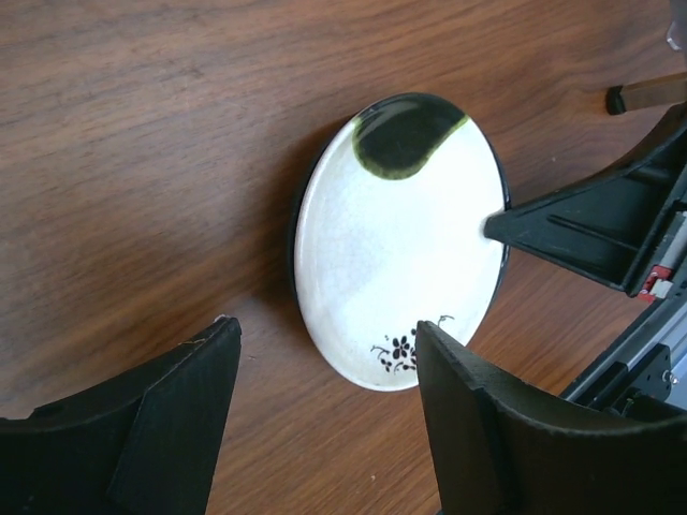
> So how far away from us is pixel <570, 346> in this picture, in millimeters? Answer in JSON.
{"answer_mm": 368}
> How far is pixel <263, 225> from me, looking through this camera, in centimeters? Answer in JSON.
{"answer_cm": 20.0}
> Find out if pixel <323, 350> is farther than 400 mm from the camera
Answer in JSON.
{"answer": false}
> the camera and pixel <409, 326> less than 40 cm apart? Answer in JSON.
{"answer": true}
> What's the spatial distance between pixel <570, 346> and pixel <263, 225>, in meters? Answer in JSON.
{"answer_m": 0.305}
